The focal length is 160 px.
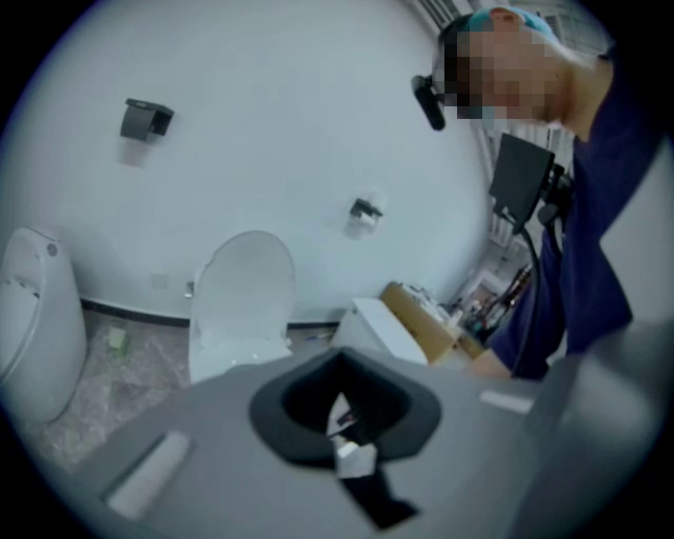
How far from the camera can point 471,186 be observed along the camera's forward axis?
4.640 ft

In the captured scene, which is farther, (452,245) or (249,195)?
(452,245)

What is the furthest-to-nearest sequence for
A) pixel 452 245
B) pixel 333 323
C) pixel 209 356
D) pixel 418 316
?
pixel 452 245
pixel 333 323
pixel 418 316
pixel 209 356

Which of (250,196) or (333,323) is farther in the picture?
(333,323)

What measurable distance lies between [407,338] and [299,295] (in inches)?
31.93

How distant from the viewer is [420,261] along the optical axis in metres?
1.66

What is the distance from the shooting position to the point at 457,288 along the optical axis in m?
3.73

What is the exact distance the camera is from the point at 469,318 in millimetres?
3633

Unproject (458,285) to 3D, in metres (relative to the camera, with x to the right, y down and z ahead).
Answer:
(3.213, 0.436, 3.608)

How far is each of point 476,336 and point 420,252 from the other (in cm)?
339.2

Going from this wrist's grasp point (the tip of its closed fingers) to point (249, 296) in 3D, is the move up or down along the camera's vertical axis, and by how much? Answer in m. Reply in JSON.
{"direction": "down", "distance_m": 0.041}

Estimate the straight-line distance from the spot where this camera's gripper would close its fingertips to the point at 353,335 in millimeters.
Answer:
1028

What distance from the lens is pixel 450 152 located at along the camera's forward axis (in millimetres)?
977

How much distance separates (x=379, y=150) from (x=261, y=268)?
0.86 meters

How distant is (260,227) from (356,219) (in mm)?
538

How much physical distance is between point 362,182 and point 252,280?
74.9 cm

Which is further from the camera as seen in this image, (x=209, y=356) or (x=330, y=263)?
(x=330, y=263)

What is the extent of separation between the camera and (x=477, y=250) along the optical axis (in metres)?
2.93

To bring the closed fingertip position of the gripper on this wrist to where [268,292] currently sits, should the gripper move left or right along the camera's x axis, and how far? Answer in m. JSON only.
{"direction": "left", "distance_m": 0.257}

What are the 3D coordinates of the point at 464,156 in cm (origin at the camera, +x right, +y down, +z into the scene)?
(122.9, -109.2, 108.9)

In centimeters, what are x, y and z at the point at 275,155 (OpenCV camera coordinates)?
(-25.7, -47.5, 55.4)

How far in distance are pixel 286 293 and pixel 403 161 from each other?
1.03 meters

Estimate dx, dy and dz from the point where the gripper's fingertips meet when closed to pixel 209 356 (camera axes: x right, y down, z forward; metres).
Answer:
(-0.433, 0.236, 0.294)

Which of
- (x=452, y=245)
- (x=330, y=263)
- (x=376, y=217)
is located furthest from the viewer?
(x=452, y=245)

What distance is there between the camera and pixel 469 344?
2.54m

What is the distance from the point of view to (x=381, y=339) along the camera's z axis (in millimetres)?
875

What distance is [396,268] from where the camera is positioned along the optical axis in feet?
4.83
